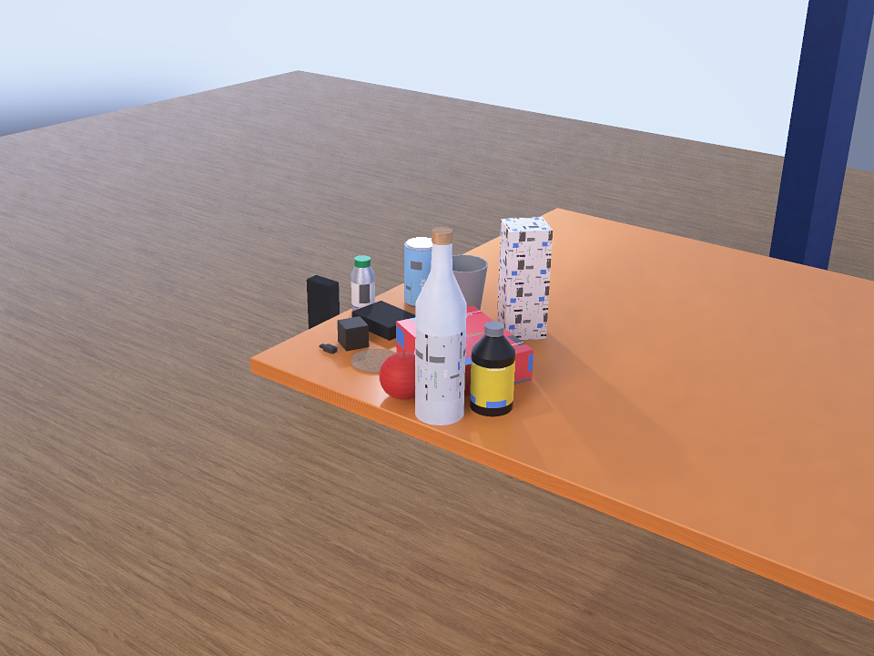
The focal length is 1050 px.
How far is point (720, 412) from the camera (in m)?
1.658
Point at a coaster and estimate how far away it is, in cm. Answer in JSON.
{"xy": [370, 360], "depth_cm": 179.8}
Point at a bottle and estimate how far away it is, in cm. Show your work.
Location: (362, 283)
Edge pixels: (362, 255), (363, 306)
Span in the image = √((363 − 362)² + (306 − 255)²) = 51 px
Actual span ≈ 9.6 cm
Depth = focal length × actual span ÷ span in the image = 1050 × 9.6 ÷ 51 = 197.6 cm
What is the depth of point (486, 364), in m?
1.601
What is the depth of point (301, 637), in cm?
231.1
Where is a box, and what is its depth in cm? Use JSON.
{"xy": [382, 318], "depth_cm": 190.3}
